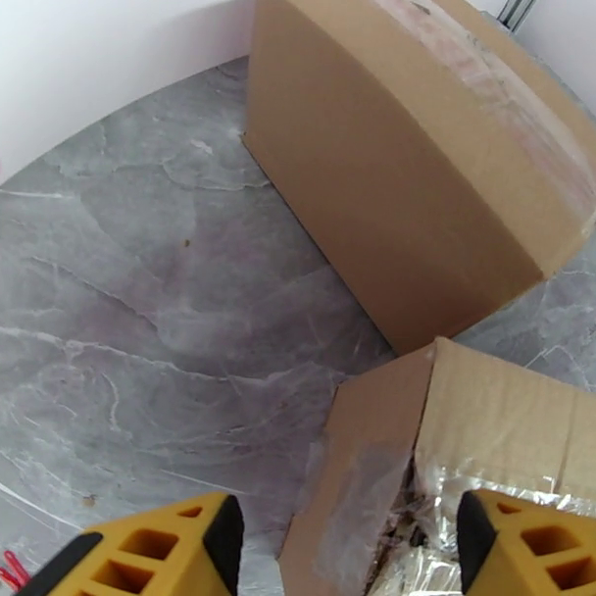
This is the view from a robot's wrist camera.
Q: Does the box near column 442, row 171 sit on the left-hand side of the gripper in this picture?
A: No
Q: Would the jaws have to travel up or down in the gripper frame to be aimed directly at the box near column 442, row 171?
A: Up
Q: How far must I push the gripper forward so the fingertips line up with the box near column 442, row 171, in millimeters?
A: About 111 mm
